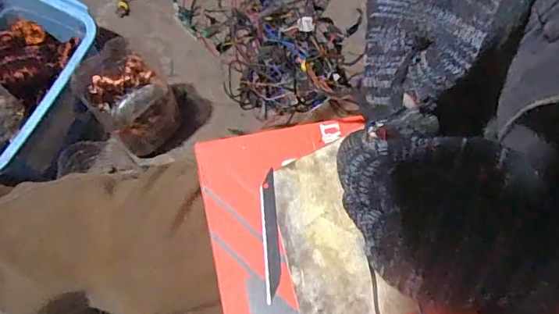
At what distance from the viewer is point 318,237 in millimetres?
295

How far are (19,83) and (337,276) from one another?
1.887 ft

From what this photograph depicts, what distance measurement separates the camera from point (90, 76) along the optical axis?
642mm

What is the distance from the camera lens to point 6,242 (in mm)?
475

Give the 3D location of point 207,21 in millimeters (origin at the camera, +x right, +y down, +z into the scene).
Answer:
(-128, -241, 842)

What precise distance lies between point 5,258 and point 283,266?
0.336 metres

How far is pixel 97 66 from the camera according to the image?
0.646 metres

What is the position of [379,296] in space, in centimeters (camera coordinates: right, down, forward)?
(6.1, 8.4, 28.7)

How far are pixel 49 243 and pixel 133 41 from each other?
1.670 ft

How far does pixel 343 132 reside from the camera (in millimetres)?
322

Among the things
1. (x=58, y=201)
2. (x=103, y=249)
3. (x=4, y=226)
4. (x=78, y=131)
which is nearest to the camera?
(x=103, y=249)

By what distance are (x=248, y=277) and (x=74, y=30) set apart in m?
0.565

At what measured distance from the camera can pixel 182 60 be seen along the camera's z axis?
823 millimetres

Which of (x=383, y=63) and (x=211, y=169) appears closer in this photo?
(x=383, y=63)

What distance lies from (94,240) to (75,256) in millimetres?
27

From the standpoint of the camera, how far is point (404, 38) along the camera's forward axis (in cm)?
24.5

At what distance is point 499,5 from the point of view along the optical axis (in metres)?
0.239

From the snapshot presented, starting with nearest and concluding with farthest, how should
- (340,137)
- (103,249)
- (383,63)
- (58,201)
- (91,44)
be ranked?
(383,63) → (340,137) → (103,249) → (58,201) → (91,44)

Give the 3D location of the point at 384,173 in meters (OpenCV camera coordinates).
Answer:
(0.049, 0.007, 0.221)

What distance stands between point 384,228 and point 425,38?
3.92 inches

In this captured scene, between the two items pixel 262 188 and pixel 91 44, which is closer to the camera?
pixel 262 188

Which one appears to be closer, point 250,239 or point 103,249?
point 250,239

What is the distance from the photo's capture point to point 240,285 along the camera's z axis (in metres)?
0.283
